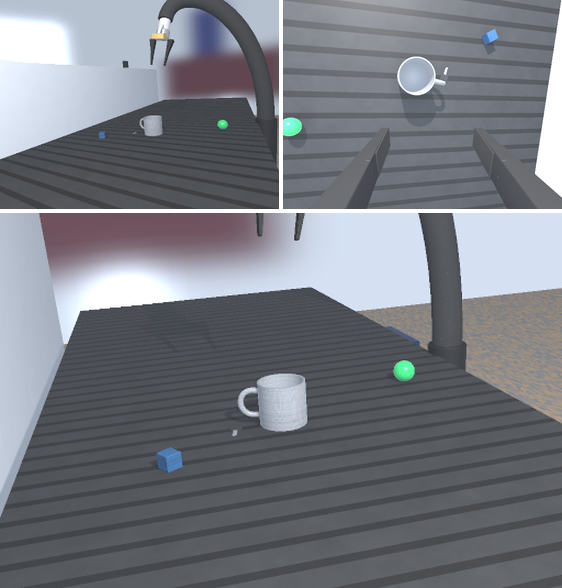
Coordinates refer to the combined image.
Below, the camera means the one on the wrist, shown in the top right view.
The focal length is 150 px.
measured depth of the ball at [291, 126] (metres): 0.344
viewer distance to the key at [444, 76] (metres): 0.428
the mug at [417, 76] depth (metres): 0.413
real distance the block at [489, 37] to the mug at [417, 76] (metres): 0.221
depth reading for the block at [489, 37] (metres): 0.410
the surface at [530, 30] depth estimate (metres): 0.459
